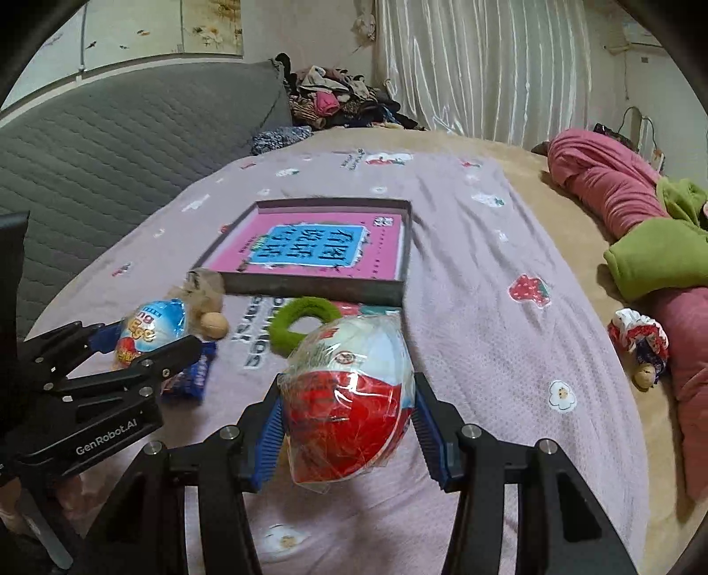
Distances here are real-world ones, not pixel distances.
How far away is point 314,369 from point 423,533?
0.151 m

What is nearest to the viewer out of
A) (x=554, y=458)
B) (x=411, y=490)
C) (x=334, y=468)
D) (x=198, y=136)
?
(x=554, y=458)

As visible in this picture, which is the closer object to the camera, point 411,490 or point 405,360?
point 405,360

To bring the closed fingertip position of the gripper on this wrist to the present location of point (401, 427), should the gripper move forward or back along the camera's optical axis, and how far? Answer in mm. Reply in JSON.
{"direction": "back", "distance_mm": 37}

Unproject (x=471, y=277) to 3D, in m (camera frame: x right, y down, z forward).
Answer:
(0.155, -0.040, 0.326)

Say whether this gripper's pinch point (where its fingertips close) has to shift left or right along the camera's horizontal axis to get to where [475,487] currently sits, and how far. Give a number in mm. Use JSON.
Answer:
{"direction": "right", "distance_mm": 29}

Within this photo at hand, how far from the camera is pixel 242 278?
13.22 inches

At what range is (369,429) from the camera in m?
0.085

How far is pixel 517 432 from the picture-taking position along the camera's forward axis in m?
0.174

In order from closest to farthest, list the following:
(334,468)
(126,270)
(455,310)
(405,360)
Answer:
1. (334,468)
2. (405,360)
3. (455,310)
4. (126,270)

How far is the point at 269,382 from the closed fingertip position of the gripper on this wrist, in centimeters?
13.5

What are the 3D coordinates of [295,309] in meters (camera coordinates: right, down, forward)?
(-0.061, 0.001, 0.294)

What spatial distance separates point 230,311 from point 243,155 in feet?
3.696

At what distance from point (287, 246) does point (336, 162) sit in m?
0.471

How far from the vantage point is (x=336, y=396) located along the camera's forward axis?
88 millimetres

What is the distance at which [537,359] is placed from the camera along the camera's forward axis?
0.733 ft

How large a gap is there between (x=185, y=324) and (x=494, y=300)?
31.1 cm

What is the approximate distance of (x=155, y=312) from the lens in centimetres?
14.5

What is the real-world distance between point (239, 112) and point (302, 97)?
28.80 inches

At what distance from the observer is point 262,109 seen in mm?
1150

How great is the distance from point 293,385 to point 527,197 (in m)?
0.730

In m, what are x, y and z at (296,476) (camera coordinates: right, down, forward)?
(-0.022, 0.068, 0.093)

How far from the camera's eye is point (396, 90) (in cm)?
183.7

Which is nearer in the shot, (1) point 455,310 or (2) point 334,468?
(2) point 334,468

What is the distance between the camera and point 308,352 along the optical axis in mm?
104

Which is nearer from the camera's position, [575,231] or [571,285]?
[571,285]

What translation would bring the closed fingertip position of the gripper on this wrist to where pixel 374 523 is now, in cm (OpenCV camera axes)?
(1.5, 11.1, 1.5)
